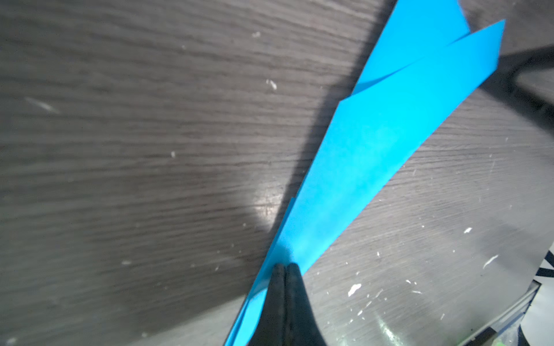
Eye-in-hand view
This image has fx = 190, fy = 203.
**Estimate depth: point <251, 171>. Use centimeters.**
approx. 7.6 centimeters

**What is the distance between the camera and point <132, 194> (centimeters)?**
approx. 6.2 centimeters

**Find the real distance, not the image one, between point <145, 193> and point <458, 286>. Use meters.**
approx. 0.309 meters

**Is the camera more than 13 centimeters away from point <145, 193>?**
nope

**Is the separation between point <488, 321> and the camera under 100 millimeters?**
nope

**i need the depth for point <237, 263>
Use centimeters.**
approx. 8.6 centimeters

